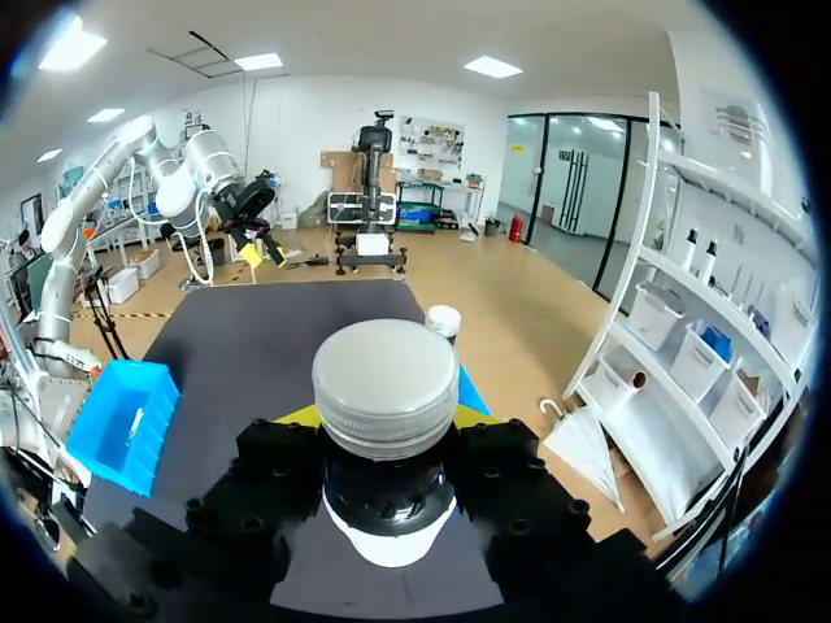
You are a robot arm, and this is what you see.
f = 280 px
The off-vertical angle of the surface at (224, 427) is 90°.
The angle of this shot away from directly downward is 58°.
